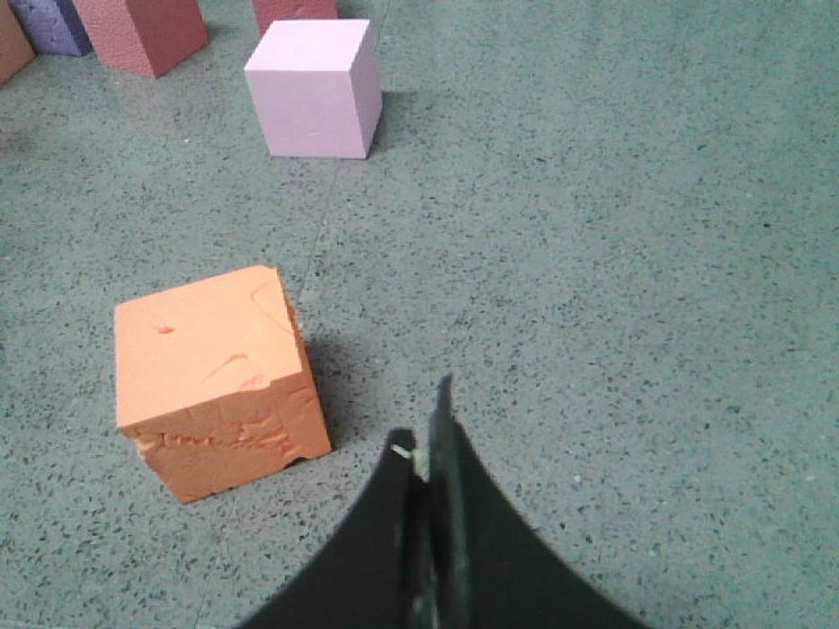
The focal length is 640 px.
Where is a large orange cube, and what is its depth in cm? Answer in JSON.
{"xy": [219, 406], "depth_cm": 22.4}
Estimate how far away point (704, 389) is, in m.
0.276
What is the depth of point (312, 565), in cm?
7.4
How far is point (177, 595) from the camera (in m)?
0.237
